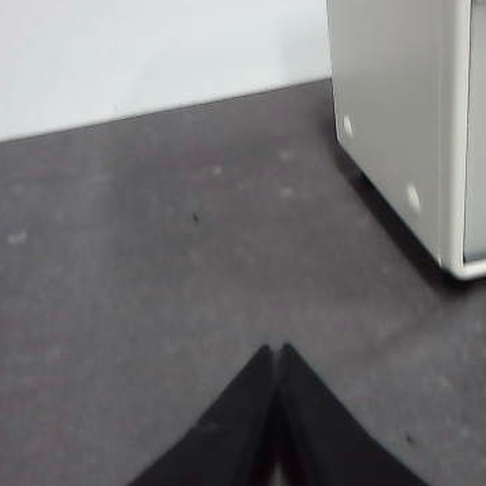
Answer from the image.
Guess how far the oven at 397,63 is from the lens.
34 centimeters
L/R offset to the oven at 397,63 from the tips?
right 6 centimeters
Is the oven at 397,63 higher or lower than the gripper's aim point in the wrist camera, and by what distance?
up 3 centimeters
